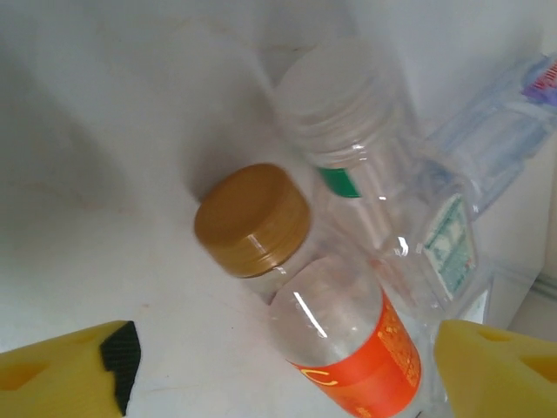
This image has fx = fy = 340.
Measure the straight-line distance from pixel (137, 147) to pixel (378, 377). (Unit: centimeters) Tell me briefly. Best guess: 13.7 centimeters.
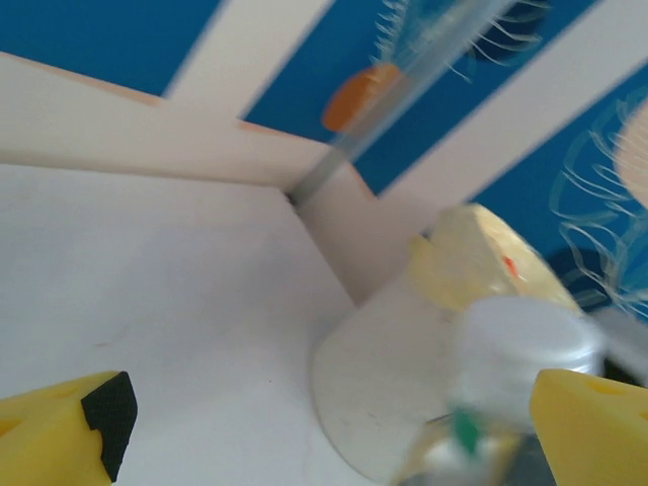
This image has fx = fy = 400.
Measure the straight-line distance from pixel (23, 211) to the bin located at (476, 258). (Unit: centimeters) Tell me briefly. Best guess: 45.7 centimeters.
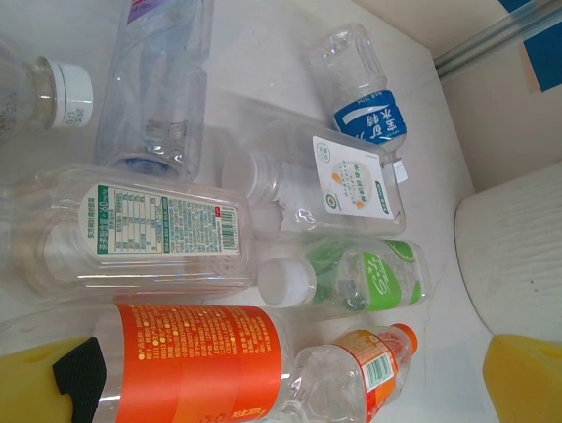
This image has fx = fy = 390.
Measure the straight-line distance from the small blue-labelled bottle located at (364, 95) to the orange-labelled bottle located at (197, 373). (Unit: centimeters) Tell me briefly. Best guess: 29.2 centimeters.
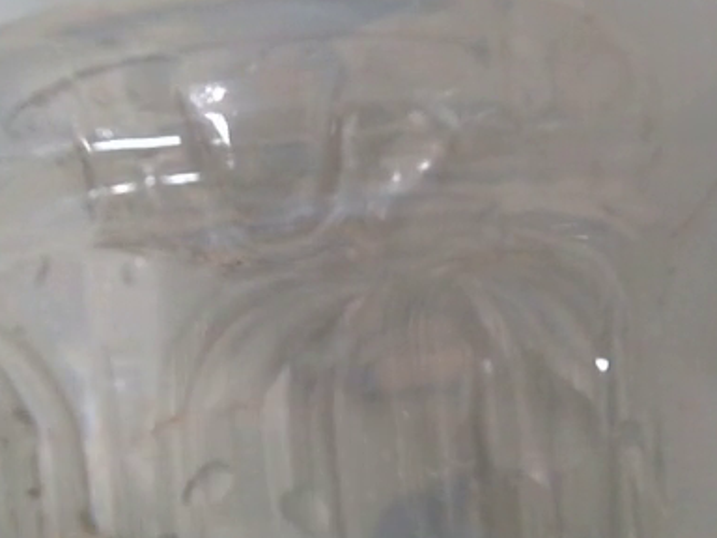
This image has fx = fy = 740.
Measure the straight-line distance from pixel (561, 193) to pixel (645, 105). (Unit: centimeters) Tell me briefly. Best guess: 2.4 centimeters.
